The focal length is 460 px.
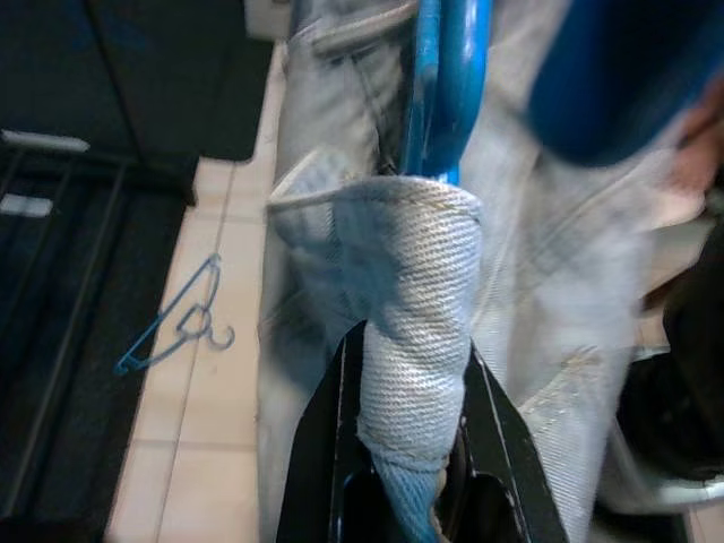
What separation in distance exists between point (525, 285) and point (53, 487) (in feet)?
3.095

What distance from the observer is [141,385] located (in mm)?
882

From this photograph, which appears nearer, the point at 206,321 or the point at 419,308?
the point at 419,308

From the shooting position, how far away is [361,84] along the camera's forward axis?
0.142 metres

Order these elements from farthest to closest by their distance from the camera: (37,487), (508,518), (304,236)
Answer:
(37,487), (304,236), (508,518)

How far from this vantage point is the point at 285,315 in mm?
135

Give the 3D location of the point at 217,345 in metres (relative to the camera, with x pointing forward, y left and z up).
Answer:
(0.947, 0.305, -0.150)

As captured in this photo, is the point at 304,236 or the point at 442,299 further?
the point at 304,236

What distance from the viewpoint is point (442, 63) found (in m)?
0.066

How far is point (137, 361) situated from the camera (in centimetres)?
89.7

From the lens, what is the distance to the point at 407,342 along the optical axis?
64 millimetres

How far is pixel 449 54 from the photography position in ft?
0.215

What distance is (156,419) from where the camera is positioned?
2.842 ft

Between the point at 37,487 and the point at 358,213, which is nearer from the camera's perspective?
the point at 358,213

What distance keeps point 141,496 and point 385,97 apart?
895 millimetres

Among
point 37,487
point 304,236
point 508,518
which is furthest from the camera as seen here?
point 37,487

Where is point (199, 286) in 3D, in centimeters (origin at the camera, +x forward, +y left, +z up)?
(99.7, 36.1, -3.0)

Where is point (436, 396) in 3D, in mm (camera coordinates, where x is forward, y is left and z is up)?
(64, -10, -17)

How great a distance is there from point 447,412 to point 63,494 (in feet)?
3.134

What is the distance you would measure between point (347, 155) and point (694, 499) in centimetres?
32.8

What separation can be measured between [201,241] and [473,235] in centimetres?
106.9

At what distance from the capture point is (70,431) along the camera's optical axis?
821mm
